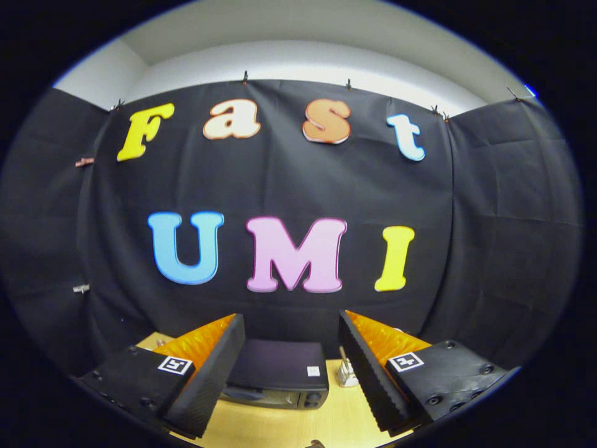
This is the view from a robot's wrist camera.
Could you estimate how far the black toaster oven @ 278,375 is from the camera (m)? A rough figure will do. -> Its depth is about 0.38 m.
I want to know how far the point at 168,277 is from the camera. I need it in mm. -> Looks like 662 mm.
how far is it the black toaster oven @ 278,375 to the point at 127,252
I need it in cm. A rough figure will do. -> My estimate is 83 cm.
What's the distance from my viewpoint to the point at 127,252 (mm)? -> I'd estimate 636 mm.
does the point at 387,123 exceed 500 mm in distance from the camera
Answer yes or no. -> Yes.
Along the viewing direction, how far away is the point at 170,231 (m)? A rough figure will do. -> 0.66 m or so.
